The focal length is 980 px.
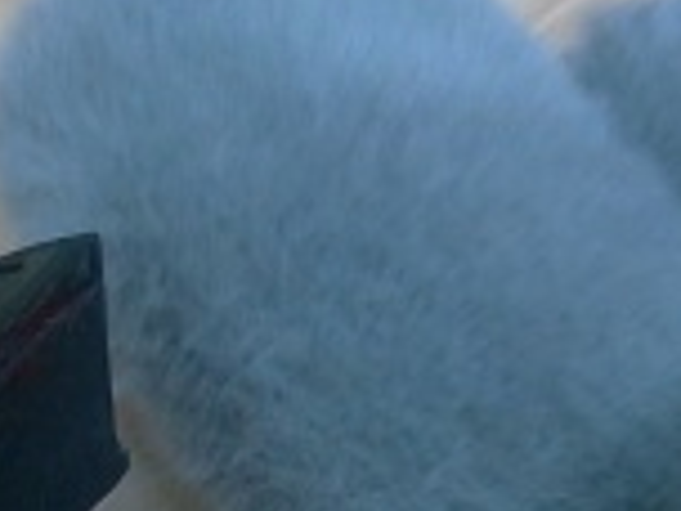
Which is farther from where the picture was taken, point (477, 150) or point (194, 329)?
point (477, 150)

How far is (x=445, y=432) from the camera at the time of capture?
0.093 meters

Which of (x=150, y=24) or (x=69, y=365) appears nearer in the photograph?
(x=69, y=365)

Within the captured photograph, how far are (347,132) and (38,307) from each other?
0.044 m

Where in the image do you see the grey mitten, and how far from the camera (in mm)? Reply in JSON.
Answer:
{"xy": [423, 356], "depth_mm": 92}

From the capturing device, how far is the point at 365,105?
12.0cm

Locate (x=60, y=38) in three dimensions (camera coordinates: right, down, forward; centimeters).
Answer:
(-3.6, -2.8, 12.5)

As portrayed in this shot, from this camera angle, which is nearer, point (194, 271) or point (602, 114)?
point (194, 271)

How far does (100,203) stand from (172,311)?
0.016m

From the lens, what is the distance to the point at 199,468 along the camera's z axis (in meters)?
0.093

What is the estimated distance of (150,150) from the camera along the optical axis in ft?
0.339

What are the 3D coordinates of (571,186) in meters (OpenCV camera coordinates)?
(0.024, -0.007, 0.101)

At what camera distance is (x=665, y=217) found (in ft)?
0.338

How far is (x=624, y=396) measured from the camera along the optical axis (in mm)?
101

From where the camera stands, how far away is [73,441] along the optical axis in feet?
0.279

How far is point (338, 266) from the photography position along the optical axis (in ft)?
0.309
